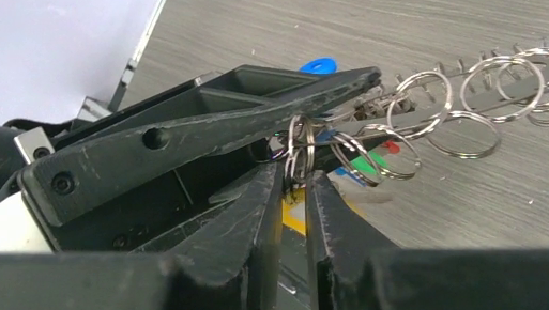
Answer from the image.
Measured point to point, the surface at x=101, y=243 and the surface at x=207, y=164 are 5 cm apart.
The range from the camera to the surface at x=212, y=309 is 5 cm.
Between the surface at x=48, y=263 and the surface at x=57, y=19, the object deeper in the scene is the surface at x=57, y=19.
